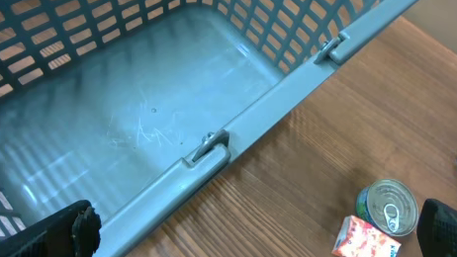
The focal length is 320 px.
Q1. so is the container at <140, 38> left of the tool tip or what
(Y/N)
A1. Y

Q2. Should the end effector go left or right so it's aligned with the can at <387, 207>?
A2. right

Q3. Would the gripper still be short of the container at <140, 38> after advancing 190 mm in the direction it points? (Y/N)
A3. Y

